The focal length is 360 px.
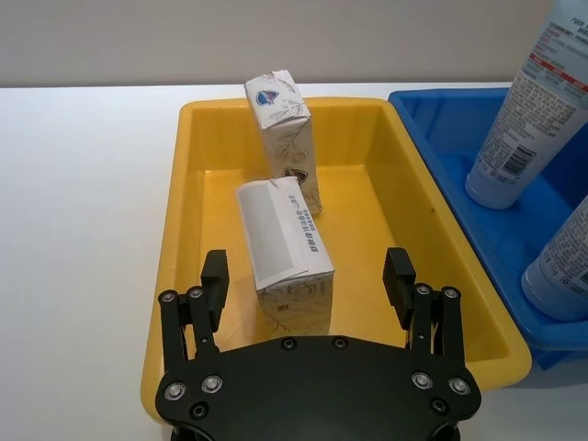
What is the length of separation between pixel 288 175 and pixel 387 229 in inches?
4.21

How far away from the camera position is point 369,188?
35.3 cm

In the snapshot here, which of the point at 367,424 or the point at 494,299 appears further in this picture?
the point at 494,299

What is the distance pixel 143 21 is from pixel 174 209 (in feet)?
0.943

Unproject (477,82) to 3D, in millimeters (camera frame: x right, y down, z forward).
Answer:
(269, -203, 523)

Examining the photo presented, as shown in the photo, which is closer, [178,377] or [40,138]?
[178,377]

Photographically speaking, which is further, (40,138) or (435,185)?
(40,138)

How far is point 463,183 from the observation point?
364mm

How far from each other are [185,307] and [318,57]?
408mm

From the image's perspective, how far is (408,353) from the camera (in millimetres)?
115

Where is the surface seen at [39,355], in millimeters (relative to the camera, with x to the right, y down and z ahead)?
(-170, 90, 239)

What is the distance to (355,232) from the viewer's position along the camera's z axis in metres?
0.315

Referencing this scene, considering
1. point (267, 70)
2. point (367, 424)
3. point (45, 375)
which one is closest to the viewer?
point (367, 424)

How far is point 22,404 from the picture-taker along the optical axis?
21.9 centimetres

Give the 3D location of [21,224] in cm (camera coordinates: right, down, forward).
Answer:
(-23.4, 0.3, 30.8)

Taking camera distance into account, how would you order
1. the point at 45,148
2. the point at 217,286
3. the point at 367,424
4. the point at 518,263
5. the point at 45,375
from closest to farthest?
the point at 367,424 → the point at 217,286 → the point at 45,375 → the point at 518,263 → the point at 45,148

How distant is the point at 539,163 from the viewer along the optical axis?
0.288 metres

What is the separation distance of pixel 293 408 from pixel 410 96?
313mm

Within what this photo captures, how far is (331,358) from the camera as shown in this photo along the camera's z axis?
4.45 inches

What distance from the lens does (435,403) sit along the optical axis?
0.099m

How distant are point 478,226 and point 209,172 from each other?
24.6cm

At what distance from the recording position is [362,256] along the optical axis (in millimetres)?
299

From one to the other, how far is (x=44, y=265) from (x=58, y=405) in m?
0.113
